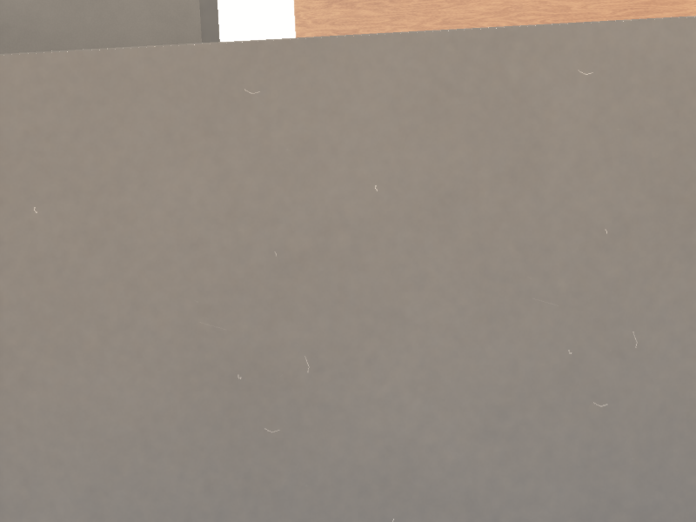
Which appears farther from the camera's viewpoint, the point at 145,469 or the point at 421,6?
the point at 421,6

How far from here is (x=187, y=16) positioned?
1.186 meters

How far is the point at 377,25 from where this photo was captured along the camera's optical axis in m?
5.803

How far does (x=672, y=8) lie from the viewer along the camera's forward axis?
4.847 meters

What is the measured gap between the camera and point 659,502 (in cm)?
74.5

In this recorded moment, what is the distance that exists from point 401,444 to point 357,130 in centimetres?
9.6

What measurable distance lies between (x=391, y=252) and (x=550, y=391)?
0.216ft

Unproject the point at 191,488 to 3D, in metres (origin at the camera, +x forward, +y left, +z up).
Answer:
(0.722, 0.047, -0.068)

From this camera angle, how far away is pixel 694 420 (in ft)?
2.443

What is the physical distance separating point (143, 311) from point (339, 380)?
0.206 feet

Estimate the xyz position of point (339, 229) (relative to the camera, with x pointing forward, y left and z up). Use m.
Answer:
(0.723, 0.002, 0.010)

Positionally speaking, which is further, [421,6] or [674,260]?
[421,6]

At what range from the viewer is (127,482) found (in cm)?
71.9

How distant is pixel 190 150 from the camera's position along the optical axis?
2.342 ft

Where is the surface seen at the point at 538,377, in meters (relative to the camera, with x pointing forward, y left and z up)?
(0.736, -0.058, -0.036)

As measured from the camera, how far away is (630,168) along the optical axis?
735mm

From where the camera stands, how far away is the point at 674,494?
746 millimetres

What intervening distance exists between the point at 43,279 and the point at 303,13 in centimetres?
542.4

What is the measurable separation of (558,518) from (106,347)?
0.489 feet

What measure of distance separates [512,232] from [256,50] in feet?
0.314

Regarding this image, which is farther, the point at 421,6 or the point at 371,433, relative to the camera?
the point at 421,6
